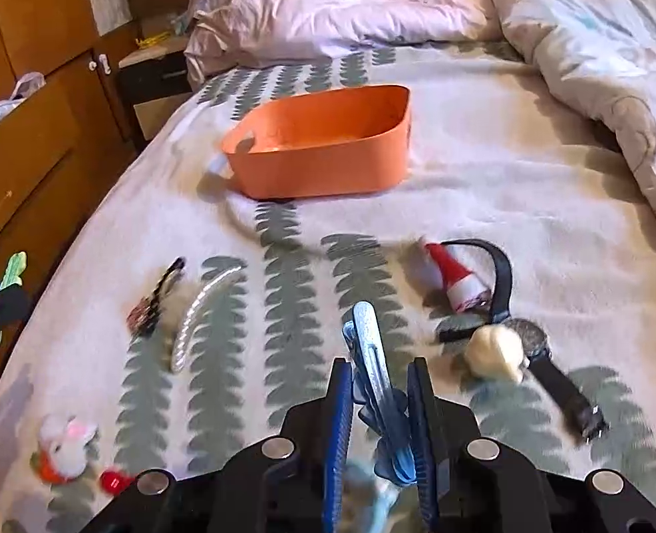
> how far away is point (231, 154) from the camera in this shot
(Unit: centimeters) Roughly is fine.
41
> Length of the straight line joining point (231, 154) and point (591, 478)? (Unit: centimeters) Roughly is fine.
41
> Which is nearer to the camera, would you say: point (591, 478) or point (599, 29)?
point (591, 478)
> Point (85, 259) from point (571, 494), distance? (Unit: centimeters) Roughly is fine.
50
> Which is nearer in depth, point (85, 259) or point (571, 494)?
point (571, 494)
> Does point (412, 354) lie beyond 61cm of the camera? Return a boolean.
false
> If you measured straight from point (412, 354) to point (68, 77) with a ruler, what would you get? (Unit: centimeters) Roughly is fine.
150
